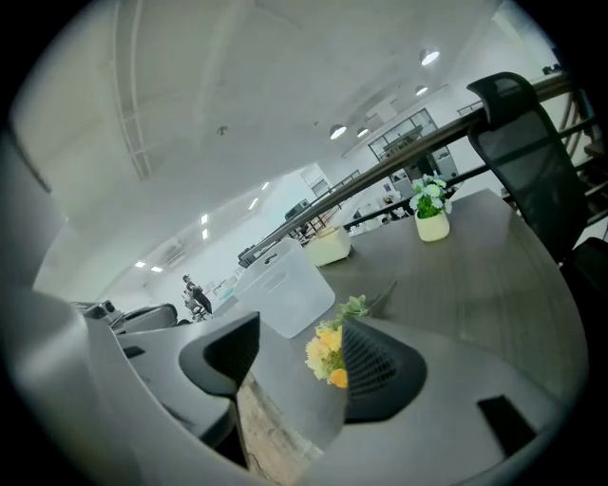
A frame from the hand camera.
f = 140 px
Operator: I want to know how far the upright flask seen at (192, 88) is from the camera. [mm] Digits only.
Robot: Upright flask not visible
